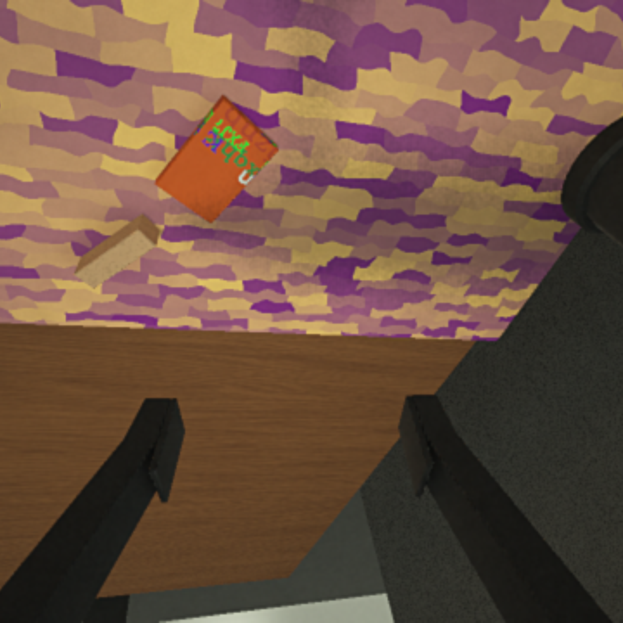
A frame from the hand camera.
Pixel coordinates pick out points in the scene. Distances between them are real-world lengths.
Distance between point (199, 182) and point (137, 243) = 5.5 centimetres
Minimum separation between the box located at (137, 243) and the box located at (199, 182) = 2.6 centimetres
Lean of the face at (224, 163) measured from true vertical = 90°
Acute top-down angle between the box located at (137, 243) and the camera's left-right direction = 31°
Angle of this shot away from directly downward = 44°
